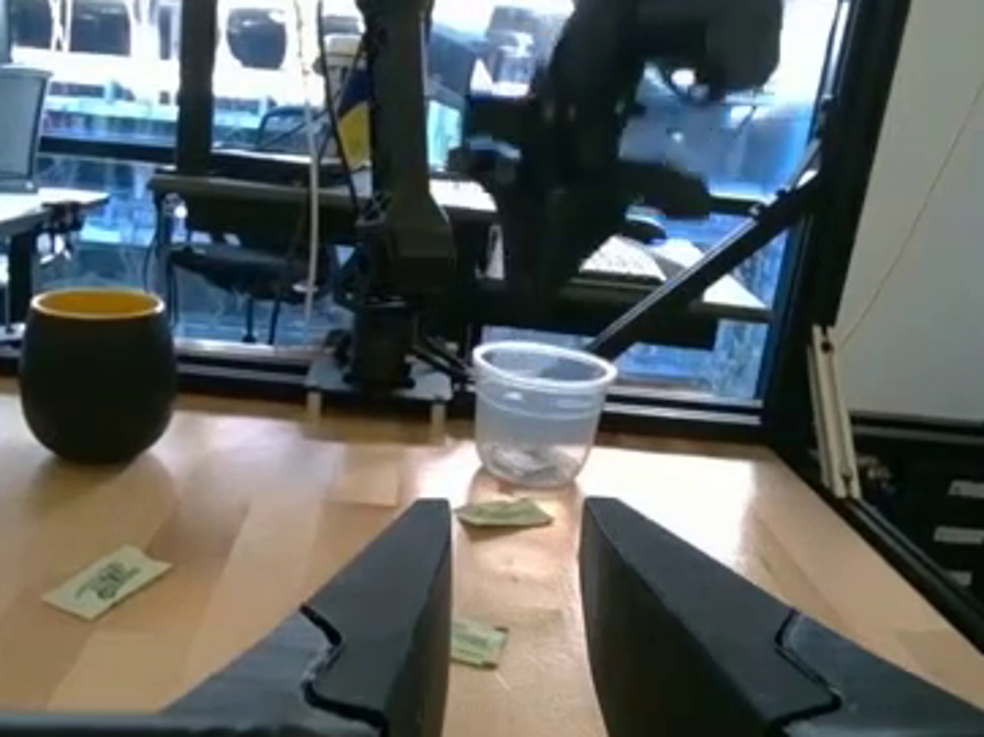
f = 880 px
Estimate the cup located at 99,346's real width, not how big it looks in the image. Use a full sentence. A grasp on the cup located at 99,346 requires a jaw opening of about 0.100 m.
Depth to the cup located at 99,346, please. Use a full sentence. The distance from the camera to the cup located at 99,346 is 0.570 m.
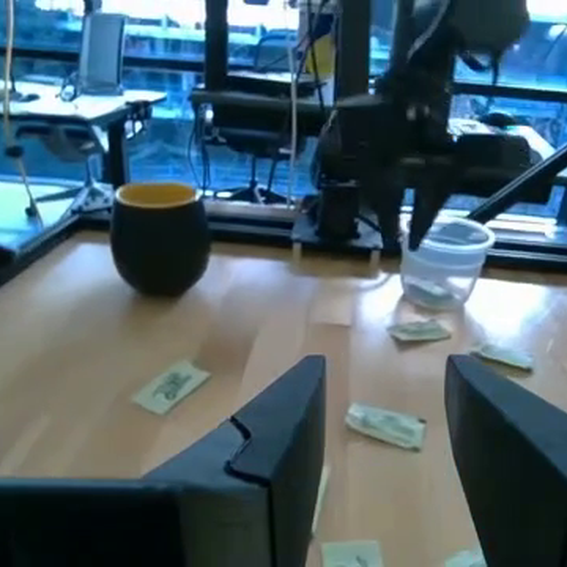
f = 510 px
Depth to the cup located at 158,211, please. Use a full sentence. The distance from the camera to the cup located at 158,211 is 0.507 m.
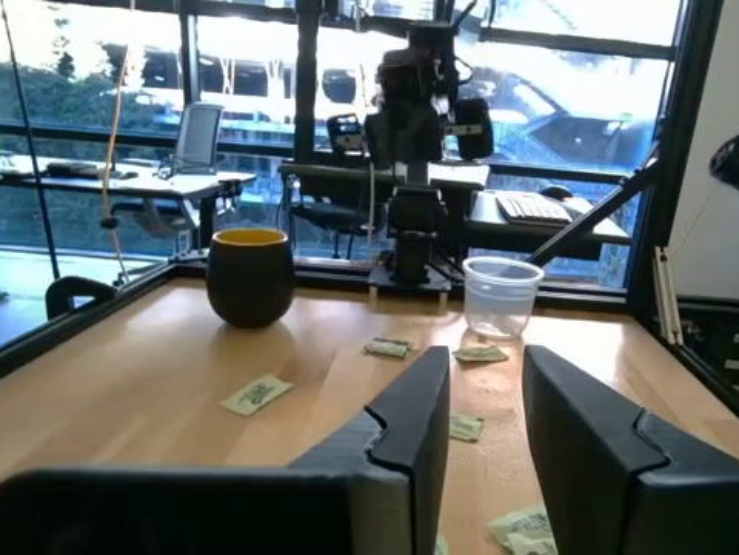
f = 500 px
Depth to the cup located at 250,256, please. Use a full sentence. The distance from the camera to the cup located at 250,256 is 0.570 m.
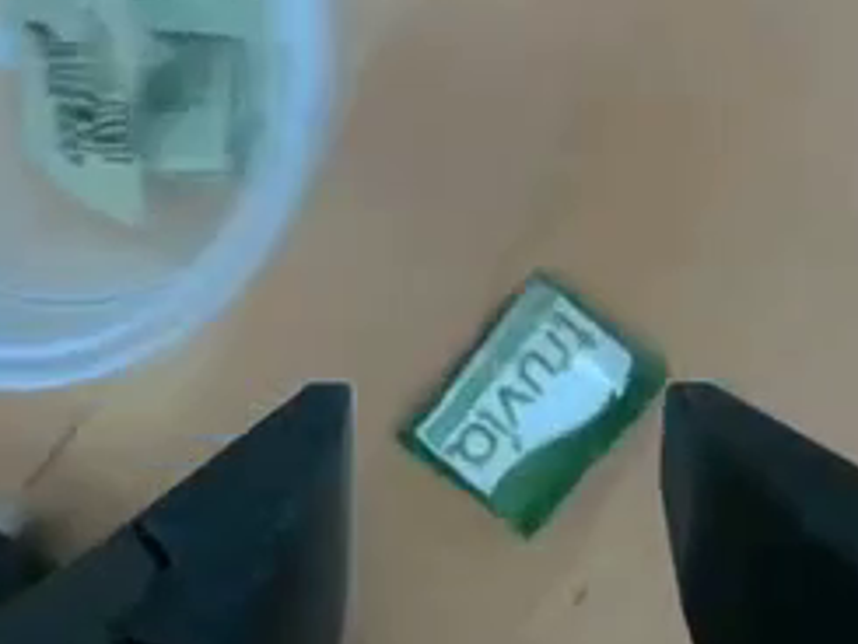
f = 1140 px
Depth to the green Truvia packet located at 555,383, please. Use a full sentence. The distance from the camera to the green Truvia packet located at 555,383 is 0.251 m.
